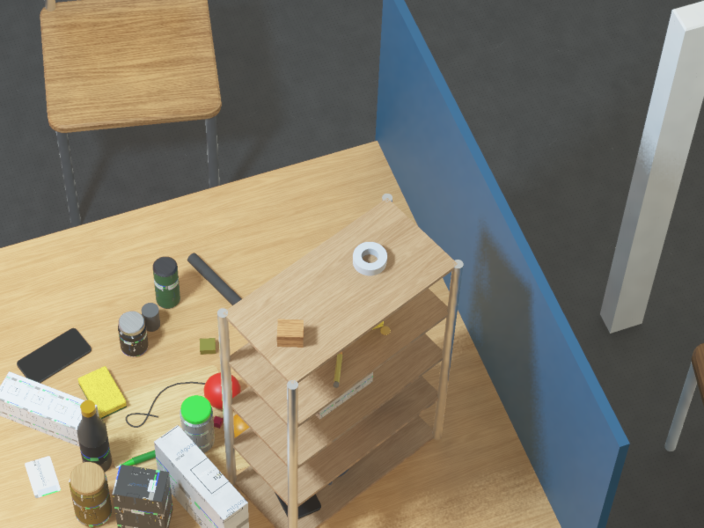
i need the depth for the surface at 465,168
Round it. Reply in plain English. Approximately 4.0 metres.
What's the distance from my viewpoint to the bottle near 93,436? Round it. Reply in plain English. The bottle near 93,436 sits about 4.0 metres away.
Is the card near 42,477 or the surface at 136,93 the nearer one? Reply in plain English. It's the card near 42,477.
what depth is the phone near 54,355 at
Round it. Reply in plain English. 4.3 metres, roughly.
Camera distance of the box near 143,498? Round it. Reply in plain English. 3.9 metres from the camera.
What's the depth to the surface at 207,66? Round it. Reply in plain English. I'd say 5.2 metres.
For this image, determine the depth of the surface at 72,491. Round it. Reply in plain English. Its depth is about 4.0 metres.
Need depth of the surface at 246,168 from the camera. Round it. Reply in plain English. Maybe 5.6 metres.
